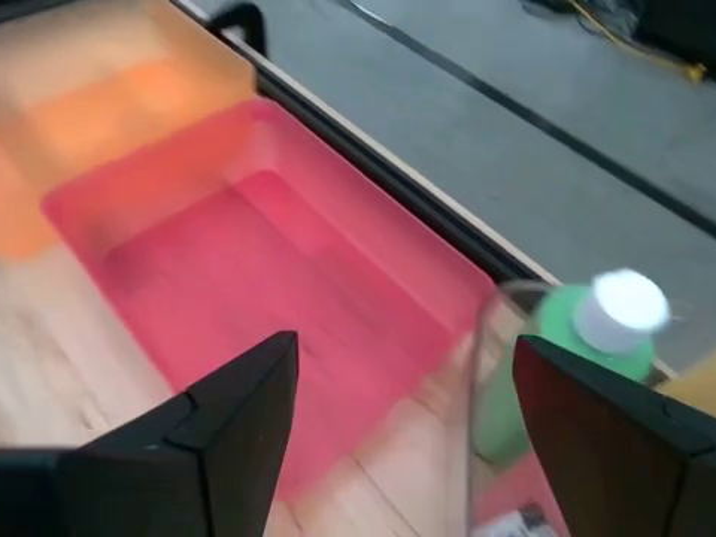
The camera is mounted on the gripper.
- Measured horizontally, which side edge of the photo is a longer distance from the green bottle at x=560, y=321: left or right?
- left
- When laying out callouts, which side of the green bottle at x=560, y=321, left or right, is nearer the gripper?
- left
